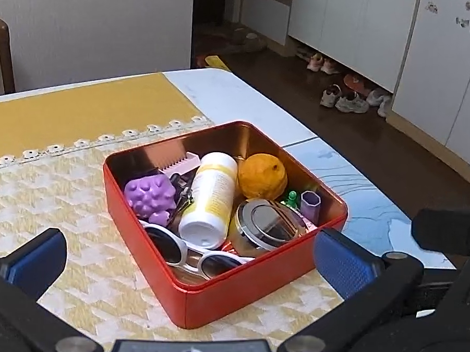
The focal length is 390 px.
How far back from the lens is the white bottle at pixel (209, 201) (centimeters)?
That's 36.1 cm.
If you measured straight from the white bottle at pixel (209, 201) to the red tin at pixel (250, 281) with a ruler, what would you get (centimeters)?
Roughly 8.9 cm in a straight line.
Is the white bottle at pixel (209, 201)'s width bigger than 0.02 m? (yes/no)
yes
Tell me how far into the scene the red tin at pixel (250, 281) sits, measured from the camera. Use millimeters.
It's 302 mm away.
